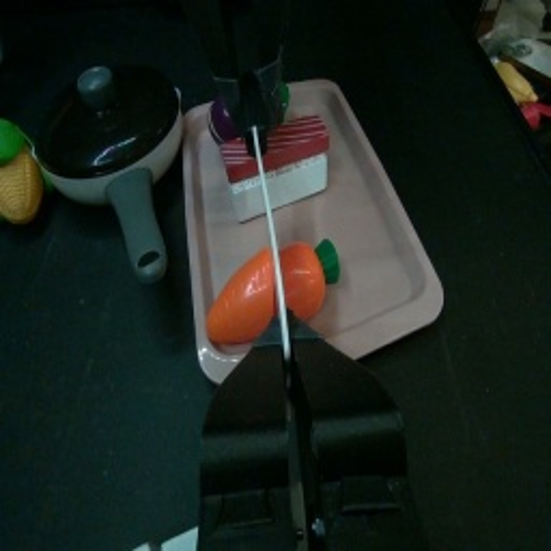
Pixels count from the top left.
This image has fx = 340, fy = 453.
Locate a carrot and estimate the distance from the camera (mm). (250, 300), 182 millimeters
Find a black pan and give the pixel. (104, 125)
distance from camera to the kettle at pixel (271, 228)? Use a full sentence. No kettle in view, so I can't say.
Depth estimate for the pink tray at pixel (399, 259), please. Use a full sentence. The estimated depth of the pink tray at pixel (399, 259) from the camera is 226 millimeters.
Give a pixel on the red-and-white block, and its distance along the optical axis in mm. (276, 151), 236 millimeters
